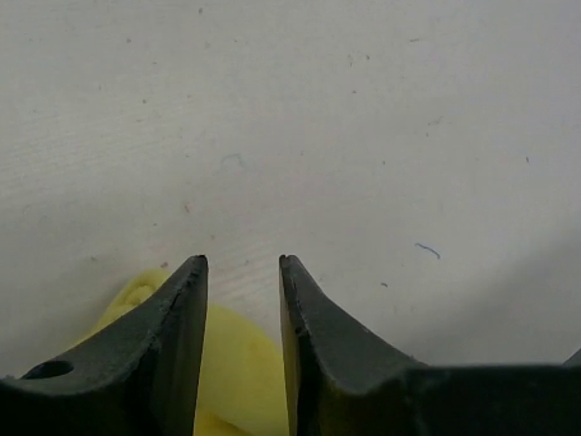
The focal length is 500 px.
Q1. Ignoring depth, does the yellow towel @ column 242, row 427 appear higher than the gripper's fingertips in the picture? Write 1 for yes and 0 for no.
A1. 0

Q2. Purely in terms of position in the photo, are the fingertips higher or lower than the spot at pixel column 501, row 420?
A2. higher

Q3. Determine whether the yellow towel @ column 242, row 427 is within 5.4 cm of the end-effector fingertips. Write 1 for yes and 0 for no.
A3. 0

